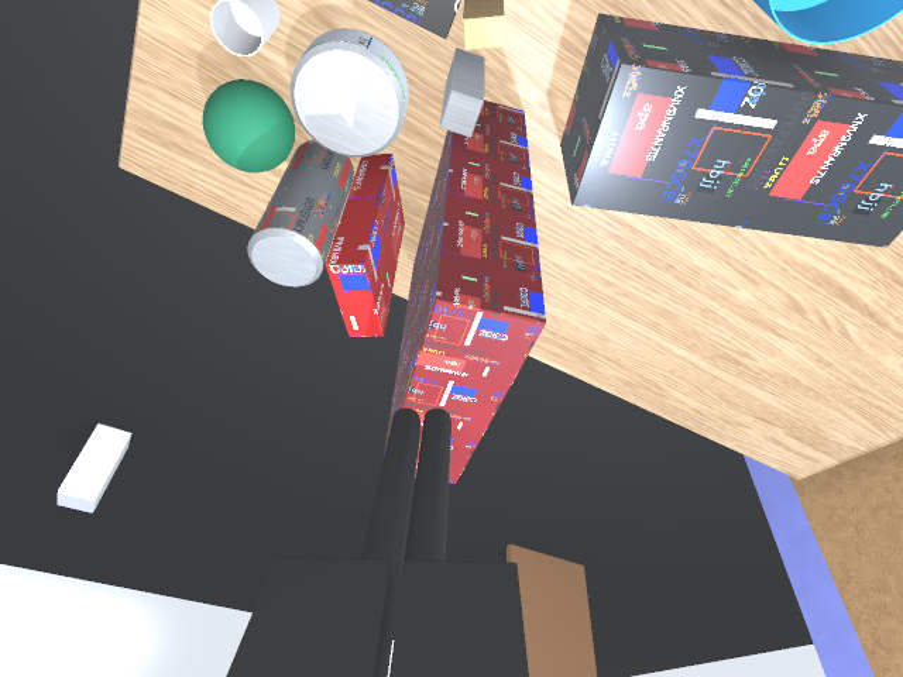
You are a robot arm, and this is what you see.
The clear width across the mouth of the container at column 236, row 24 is 0.032 m.
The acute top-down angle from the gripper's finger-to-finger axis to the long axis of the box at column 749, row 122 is 8°.
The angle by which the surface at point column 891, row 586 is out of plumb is 0°.
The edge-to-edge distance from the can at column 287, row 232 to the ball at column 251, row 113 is 0.005 m.
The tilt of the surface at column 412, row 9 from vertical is 90°.
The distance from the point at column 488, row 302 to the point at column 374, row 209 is 0.174 m.
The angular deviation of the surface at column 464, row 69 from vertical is 0°.
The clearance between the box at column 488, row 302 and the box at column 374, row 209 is 0.017 m.
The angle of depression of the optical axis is 42°.
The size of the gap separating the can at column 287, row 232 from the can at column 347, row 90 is 0.008 m.
